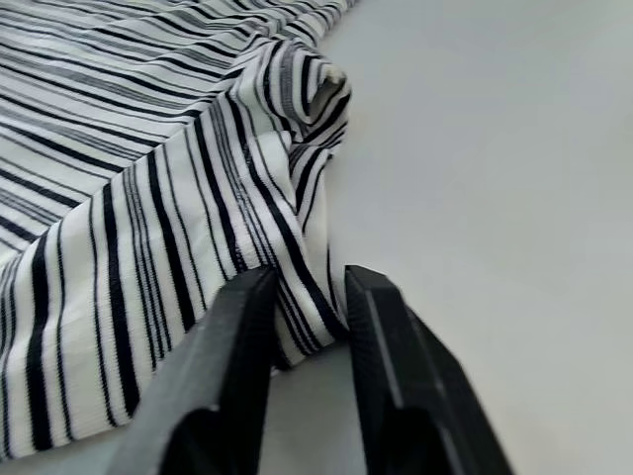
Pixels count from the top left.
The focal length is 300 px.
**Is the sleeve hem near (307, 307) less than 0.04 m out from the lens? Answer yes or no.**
no

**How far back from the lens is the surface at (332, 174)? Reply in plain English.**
0.119 m from the camera.

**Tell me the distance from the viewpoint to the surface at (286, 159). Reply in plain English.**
Its depth is about 0.115 m.

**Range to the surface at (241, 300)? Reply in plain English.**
I'd say 0.071 m.

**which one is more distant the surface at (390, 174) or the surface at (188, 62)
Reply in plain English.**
The surface at (188, 62) is the farther one.

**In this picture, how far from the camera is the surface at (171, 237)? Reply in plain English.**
Close to 0.102 m.

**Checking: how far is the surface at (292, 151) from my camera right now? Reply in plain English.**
Maybe 0.122 m.

